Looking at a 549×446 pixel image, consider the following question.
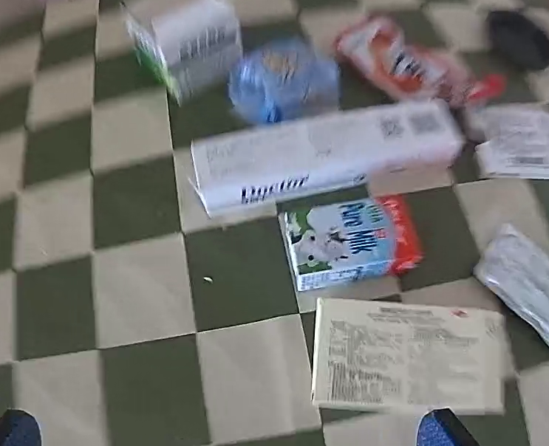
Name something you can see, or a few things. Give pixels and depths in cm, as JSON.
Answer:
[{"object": "long white box", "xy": [325, 156], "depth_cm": 32.3}, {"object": "printed paper sheet", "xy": [406, 366], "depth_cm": 28.0}, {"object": "milk carton", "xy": [347, 244], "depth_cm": 30.2}, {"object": "red wrapper", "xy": [410, 63], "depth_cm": 39.6}, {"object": "silver foil pack", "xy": [536, 292], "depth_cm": 29.8}, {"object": "blue wrapper", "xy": [284, 78], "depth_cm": 36.2}]

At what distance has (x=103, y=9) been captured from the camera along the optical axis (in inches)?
18.32

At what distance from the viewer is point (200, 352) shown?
28.8 cm

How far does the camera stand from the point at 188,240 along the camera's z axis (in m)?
0.326

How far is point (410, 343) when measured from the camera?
0.287m

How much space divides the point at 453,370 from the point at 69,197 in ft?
1.064

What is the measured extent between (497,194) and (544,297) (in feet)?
0.300

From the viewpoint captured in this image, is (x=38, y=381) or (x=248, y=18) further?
(x=248, y=18)

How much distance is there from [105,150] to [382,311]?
261 mm

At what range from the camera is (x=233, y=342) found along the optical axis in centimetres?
29.1

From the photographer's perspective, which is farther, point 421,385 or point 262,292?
point 262,292

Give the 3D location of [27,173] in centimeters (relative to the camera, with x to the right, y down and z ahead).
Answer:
(-21.9, -5.0, 36.1)

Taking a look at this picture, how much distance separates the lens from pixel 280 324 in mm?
296

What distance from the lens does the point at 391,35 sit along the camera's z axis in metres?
0.408

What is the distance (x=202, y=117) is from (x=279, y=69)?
0.078m

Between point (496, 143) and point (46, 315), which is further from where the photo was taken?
point (496, 143)

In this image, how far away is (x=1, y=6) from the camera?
65.90 inches

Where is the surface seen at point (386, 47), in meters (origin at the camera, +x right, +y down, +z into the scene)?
(0.109, -0.170, 0.403)
